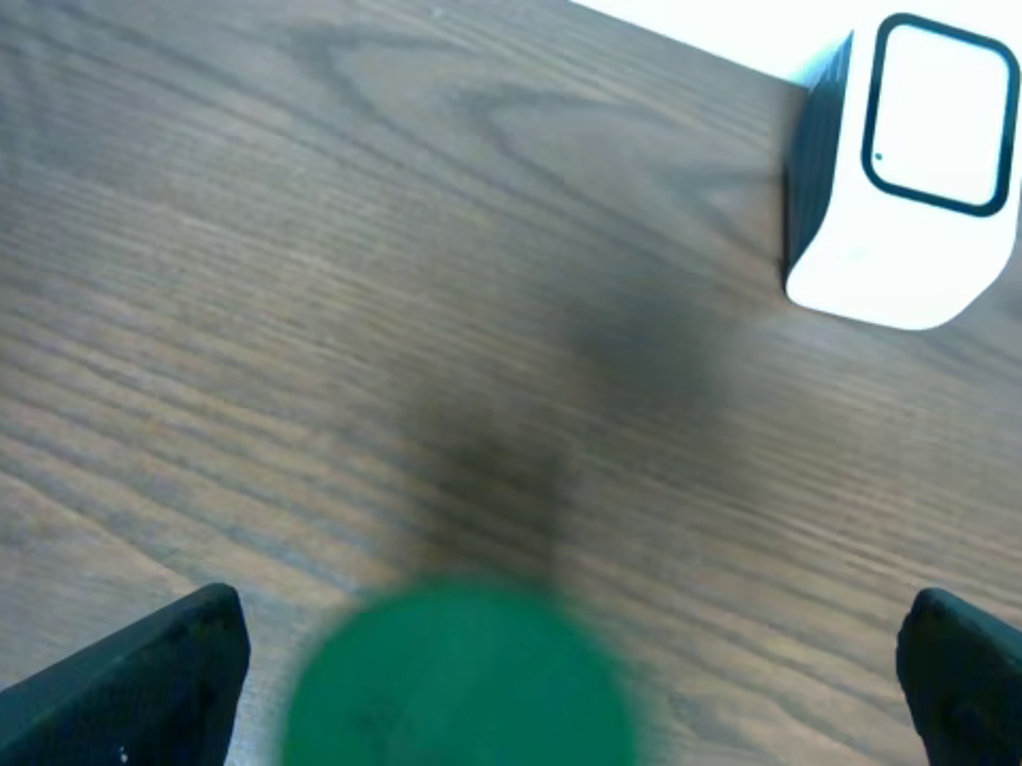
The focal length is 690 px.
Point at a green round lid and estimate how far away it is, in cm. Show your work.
Location: (458, 677)
Opposite edges: (303, 673), (618, 673)
Size in the image = 618 - 303 = 315 px
Actual size ≈ 11.0 cm
Distance from the camera = focal length · actual size / size in the image = 690 · 11.0 / 315 = 24.1 cm
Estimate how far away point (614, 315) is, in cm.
31.2
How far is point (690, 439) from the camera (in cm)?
29.7
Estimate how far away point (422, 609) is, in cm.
24.7
